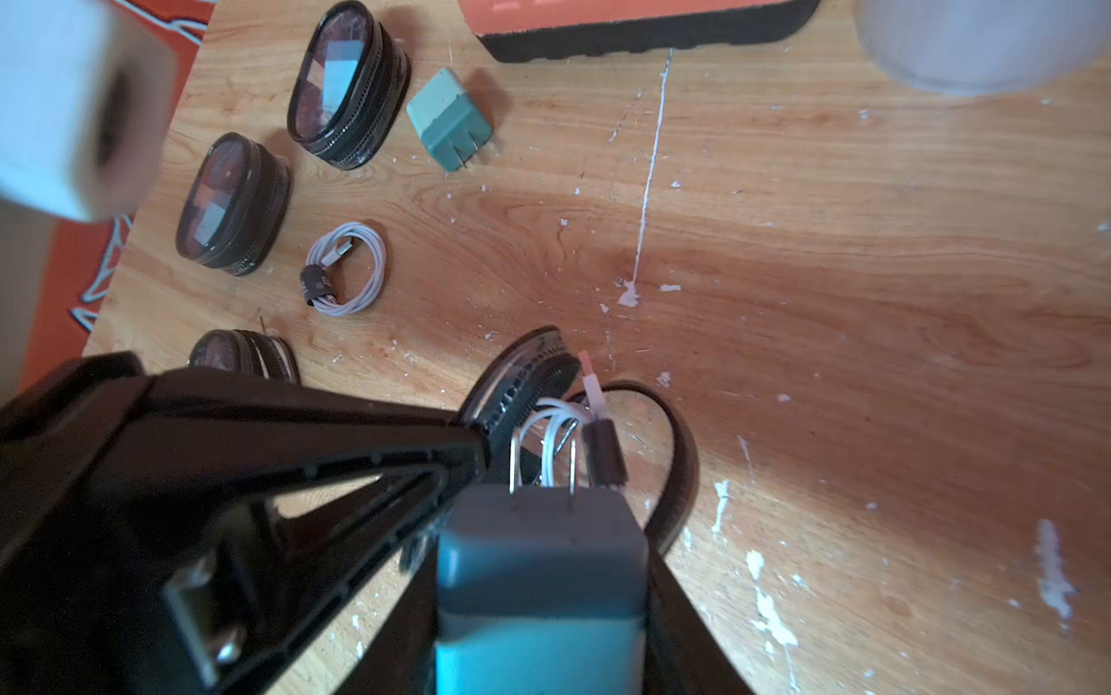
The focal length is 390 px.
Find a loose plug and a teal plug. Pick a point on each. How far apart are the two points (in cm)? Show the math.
Loose plug: at (448, 118), depth ~ 24.0 cm
Teal plug: at (541, 560), depth ~ 7.4 cm
Gap in the image plane ~ 17.6 cm
Depth gap = 24.0 - 7.4 = 16.6 cm
Distance = sqrt(gap in the image plane**2 + depth gap**2) = sqrt(17.6**2 + 16.6**2) = 24.2 cm
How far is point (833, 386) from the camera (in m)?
0.17
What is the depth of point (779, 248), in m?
0.18
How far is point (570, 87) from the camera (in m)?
0.24
